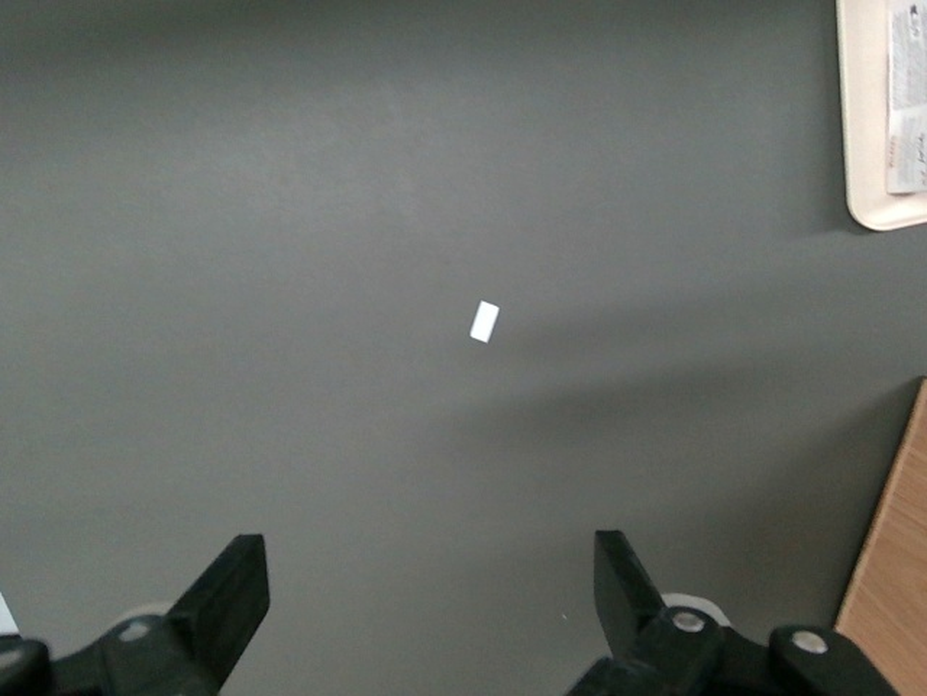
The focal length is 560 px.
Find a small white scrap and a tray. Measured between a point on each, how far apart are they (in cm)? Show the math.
Small white scrap: at (484, 321), depth ≈ 55.9 cm
Tray: at (872, 144), depth ≈ 50.8 cm
Offset in the image plane ≈ 38.6 cm
Depth offset = 55.9 - 50.8 = 5.1 cm
Straight-line distance = sqrt(offset in the image plane^2 + depth offset^2) = sqrt(38.6^2 + 5.1^2) = 38.9 cm
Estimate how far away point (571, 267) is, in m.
0.544
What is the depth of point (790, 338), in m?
0.558
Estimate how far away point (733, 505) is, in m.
0.604
